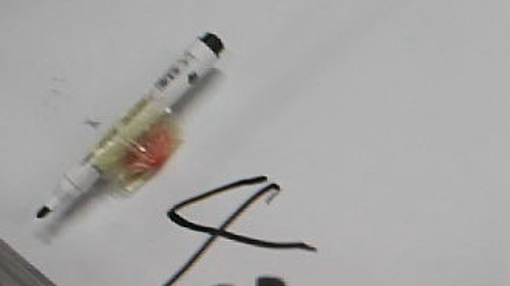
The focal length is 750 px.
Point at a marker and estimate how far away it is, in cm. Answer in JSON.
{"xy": [135, 149], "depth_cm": 39.4}
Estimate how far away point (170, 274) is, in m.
0.371
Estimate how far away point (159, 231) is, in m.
0.385
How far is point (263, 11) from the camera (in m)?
0.426
